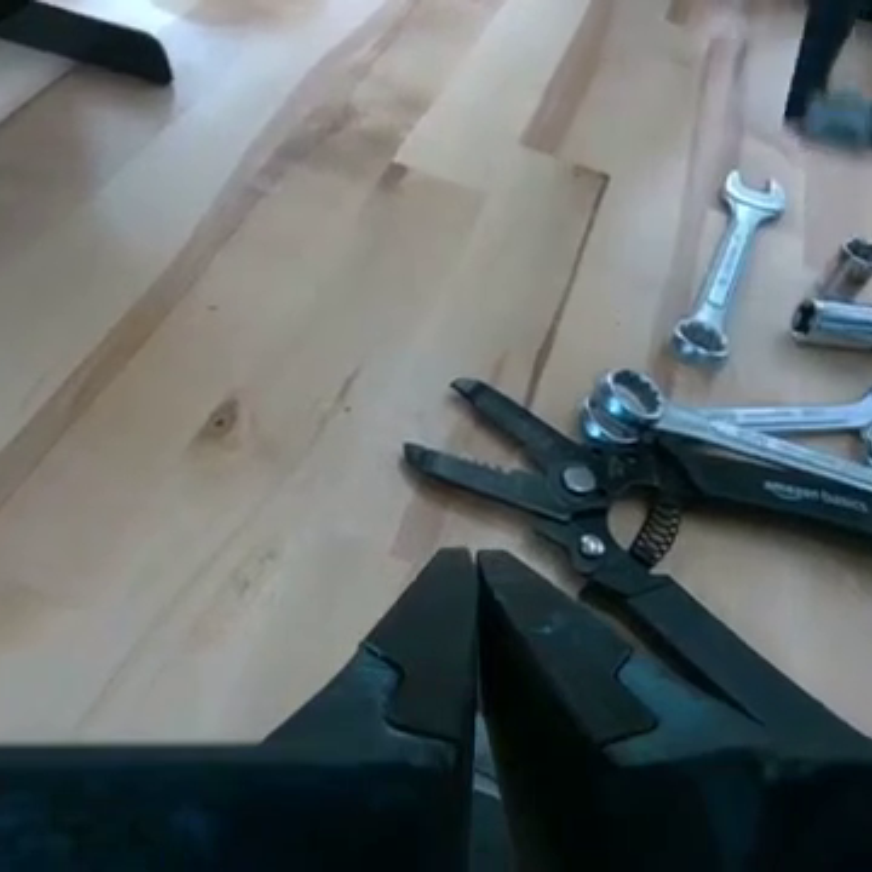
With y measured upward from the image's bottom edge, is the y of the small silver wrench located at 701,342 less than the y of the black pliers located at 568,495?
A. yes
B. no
B.
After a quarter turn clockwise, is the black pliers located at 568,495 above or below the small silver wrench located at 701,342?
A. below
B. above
B.
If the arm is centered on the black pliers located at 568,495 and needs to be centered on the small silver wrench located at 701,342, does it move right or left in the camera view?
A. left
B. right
B.
